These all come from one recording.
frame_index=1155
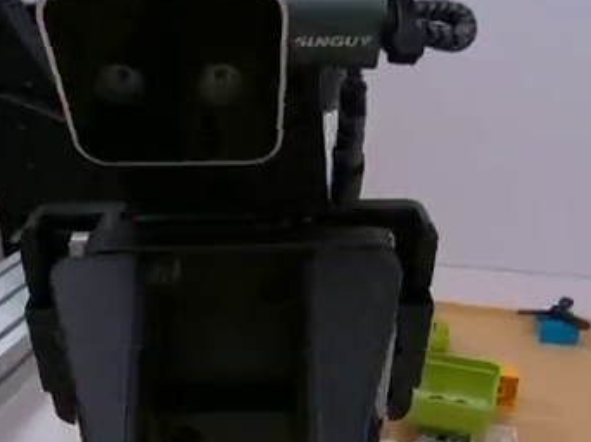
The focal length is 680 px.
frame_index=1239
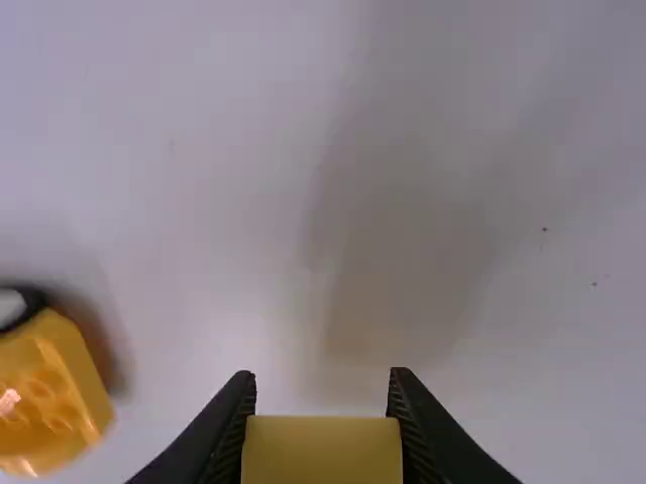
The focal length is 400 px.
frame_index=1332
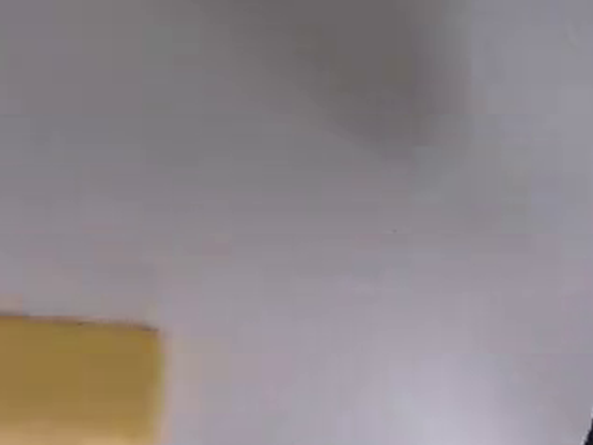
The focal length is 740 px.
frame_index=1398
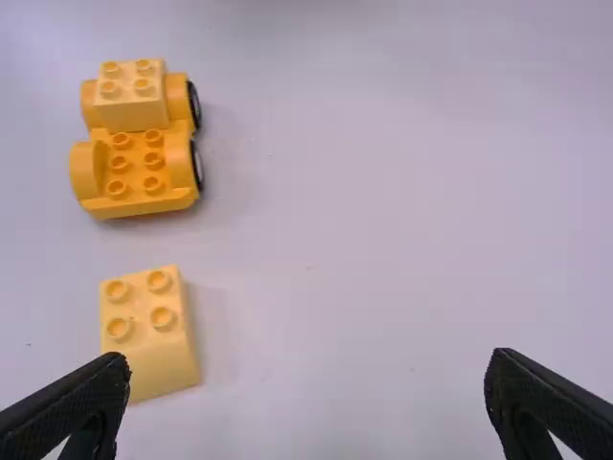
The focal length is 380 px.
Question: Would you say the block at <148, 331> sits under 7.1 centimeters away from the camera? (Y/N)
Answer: N

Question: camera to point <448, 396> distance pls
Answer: 16 centimeters

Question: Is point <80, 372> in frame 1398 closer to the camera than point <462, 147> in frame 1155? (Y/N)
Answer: Y

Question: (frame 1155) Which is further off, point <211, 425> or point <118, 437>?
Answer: Point <211, 425>

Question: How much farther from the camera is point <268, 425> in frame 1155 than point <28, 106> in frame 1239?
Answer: 7 centimeters

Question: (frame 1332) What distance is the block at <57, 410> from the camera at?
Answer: 11 centimeters

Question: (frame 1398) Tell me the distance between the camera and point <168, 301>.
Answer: 15 centimeters

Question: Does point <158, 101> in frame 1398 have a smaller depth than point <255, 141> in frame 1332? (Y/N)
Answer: N

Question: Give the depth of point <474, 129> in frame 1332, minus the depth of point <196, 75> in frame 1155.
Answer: -2 centimeters

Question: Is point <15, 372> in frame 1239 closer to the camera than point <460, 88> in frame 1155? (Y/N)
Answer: Y

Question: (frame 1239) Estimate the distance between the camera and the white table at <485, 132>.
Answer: 8 centimeters

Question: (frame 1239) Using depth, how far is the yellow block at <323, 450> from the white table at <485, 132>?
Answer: 7 centimeters

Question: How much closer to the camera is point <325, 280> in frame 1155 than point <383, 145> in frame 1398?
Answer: 9 centimeters

